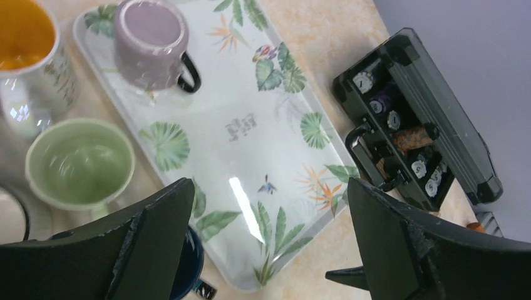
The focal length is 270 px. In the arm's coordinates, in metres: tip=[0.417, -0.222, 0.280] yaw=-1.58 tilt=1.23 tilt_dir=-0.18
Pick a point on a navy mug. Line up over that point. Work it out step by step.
Navy mug: at (188, 284)
Going straight down, the gripper lands at: (189, 218)
Error right in the picture ≈ -0.006 m
Error up in the picture ≈ -0.072 m
Picture right, in the arm's axes = (cos(yaw), sin(yaw)) = (cos(-1.58), sin(-1.58)) = (-0.009, -1.000)
Picture up, in the arm's axes = (-sin(yaw), cos(yaw)) = (1.000, -0.009)
Move = error right * picture right + error up * picture up = -0.006 * (-0.009, -1.000) + (-0.072) * (1.000, -0.009) = (-0.072, 0.007) m
Goal = tip + move = (0.417, -0.222) + (-0.072, 0.007) = (0.345, -0.215) m
Length of the move = sqrt((-0.072)^2 + 0.007^2) = 0.072 m
Lined up already (within 0.02 m)? 0.072 >= 0.02, so no
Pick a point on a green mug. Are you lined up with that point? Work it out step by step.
Green mug: at (80, 157)
Going straight down, the gripper lands at: (189, 218)
Error right in the picture ≈ -0.137 m
Error up in the picture ≈ 0.066 m
Picture right, in the arm's axes = (cos(yaw), sin(yaw)) = (cos(-1.58), sin(-1.58)) = (-0.009, -1.000)
Picture up, in the arm's axes = (-sin(yaw), cos(yaw)) = (1.000, -0.009)
Move = error right * picture right + error up * picture up = -0.137 * (-0.009, -1.000) + 0.066 * (1.000, -0.009) = (0.067, 0.136) m
Goal = tip + move = (0.417, -0.222) + (0.067, 0.136) = (0.484, -0.086) m
Length of the move = sqrt(0.067^2 + 0.136^2) = 0.152 m
Lined up (within 0.02 m)? 0.152 >= 0.02, so no
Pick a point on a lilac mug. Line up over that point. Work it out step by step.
Lilac mug: at (151, 34)
Going straight down, the gripper lands at: (189, 218)
Error right in the picture ≈ -0.079 m
Error up in the picture ≈ 0.198 m
Picture right, in the arm's axes = (cos(yaw), sin(yaw)) = (cos(-1.58), sin(-1.58)) = (-0.009, -1.000)
Picture up, in the arm's axes = (-sin(yaw), cos(yaw)) = (1.000, -0.009)
Move = error right * picture right + error up * picture up = -0.079 * (-0.009, -1.000) + 0.198 * (1.000, -0.009) = (0.199, 0.077) m
Goal = tip + move = (0.417, -0.222) + (0.199, 0.077) = (0.616, -0.145) m
Length of the move = sqrt(0.199^2 + 0.077^2) = 0.213 m
Lined up already (within 0.02 m)? 0.213 >= 0.02, so no
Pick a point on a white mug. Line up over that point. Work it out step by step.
White mug: at (39, 92)
Going straight down, the gripper lands at: (189, 218)
Error right in the picture ≈ -0.166 m
Error up in the picture ≈ 0.106 m
Picture right, in the arm's axes = (cos(yaw), sin(yaw)) = (cos(-1.58), sin(-1.58)) = (-0.009, -1.000)
Picture up, in the arm's axes = (-sin(yaw), cos(yaw)) = (1.000, -0.009)
Move = error right * picture right + error up * picture up = -0.166 * (-0.009, -1.000) + 0.106 * (1.000, -0.009) = (0.107, 0.165) m
Goal = tip + move = (0.417, -0.222) + (0.107, 0.165) = (0.524, -0.057) m
Length of the move = sqrt(0.107^2 + 0.165^2) = 0.197 m
Lined up already (within 0.02 m)? 0.197 >= 0.02, so no
